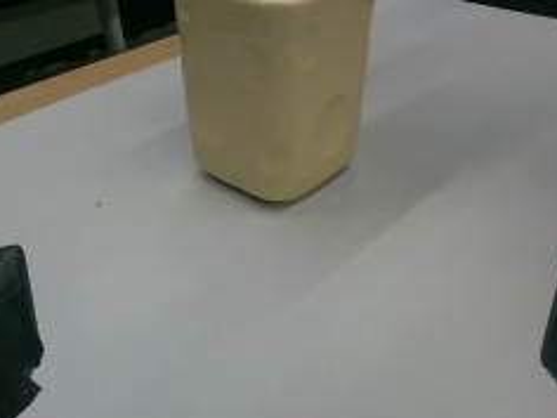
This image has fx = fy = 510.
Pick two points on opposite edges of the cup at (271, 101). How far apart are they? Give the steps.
Actual span: about 9.7 cm
Opposite edges: (187, 101), (362, 101)
Span in pixels = 362 - 187 = 175 px
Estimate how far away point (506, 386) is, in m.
0.208
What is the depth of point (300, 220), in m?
0.290
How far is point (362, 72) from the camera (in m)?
0.276
